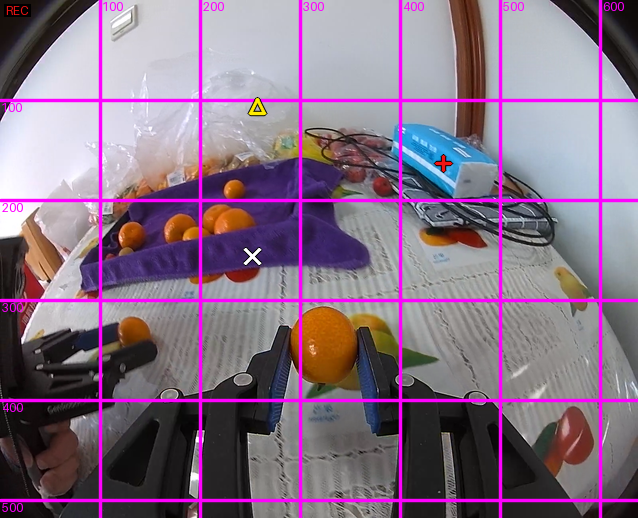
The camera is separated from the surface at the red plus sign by 26.6 cm.
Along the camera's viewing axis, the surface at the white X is 22.3 cm out.
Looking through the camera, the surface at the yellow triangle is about 32.3 cm away.
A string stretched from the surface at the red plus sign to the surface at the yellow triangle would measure 29.7 cm.
